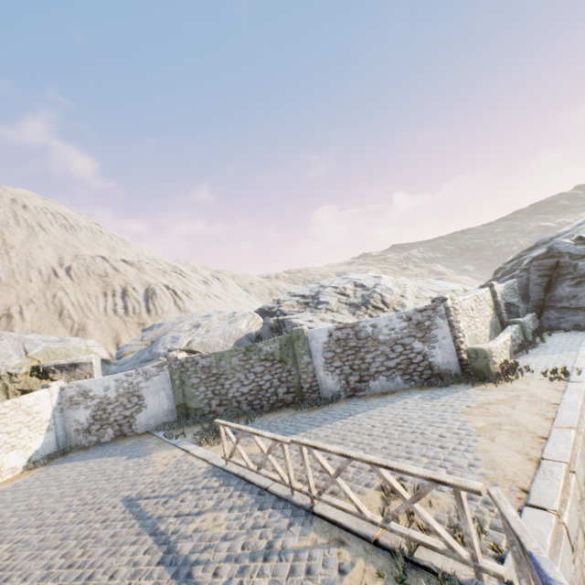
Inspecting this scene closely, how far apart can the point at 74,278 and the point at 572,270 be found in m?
56.9

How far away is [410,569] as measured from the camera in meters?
3.92

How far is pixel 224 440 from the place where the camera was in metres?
8.29

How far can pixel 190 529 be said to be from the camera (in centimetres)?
581

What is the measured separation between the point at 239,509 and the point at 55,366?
14.4 meters

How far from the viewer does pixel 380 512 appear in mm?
4898

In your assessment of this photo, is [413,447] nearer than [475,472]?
No

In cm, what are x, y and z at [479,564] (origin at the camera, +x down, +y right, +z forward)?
(325, 223, 349)

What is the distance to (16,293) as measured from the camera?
38.5 meters

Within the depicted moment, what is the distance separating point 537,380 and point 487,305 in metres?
5.94

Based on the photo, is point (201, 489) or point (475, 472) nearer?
point (475, 472)

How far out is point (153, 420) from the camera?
13.9m

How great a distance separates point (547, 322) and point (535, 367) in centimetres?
812

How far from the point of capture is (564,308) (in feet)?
51.1

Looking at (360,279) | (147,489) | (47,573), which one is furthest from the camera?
(360,279)

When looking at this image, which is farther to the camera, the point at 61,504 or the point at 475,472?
the point at 61,504

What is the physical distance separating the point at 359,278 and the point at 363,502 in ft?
64.9

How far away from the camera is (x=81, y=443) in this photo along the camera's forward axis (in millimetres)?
13633

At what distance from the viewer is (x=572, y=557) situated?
3.96 metres

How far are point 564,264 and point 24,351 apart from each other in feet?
97.9

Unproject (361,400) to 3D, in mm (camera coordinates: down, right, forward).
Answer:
(4166, 2654, 11250)

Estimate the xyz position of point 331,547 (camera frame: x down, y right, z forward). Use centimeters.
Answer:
(399, 61, 459)

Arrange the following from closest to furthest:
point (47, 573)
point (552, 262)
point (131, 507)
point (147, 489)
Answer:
point (47, 573), point (131, 507), point (147, 489), point (552, 262)
